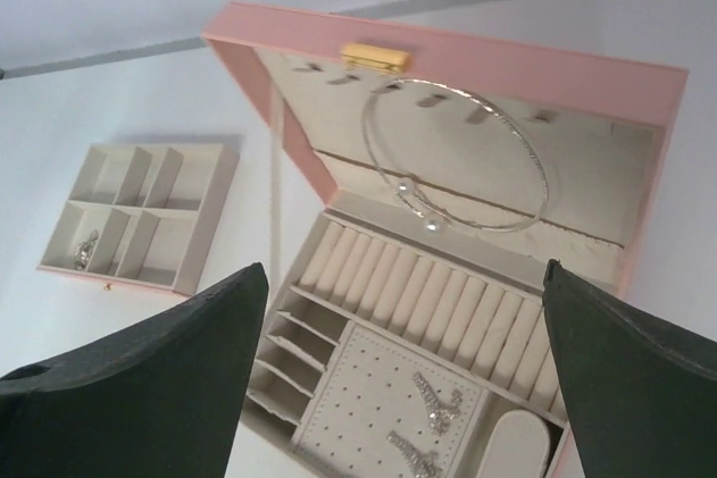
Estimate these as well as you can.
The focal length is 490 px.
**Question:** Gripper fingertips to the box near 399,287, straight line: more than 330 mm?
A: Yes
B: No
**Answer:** B

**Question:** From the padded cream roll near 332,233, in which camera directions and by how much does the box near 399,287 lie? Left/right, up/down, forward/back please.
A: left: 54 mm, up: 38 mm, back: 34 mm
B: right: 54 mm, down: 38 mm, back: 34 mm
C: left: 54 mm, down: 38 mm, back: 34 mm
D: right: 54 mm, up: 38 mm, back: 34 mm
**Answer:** B

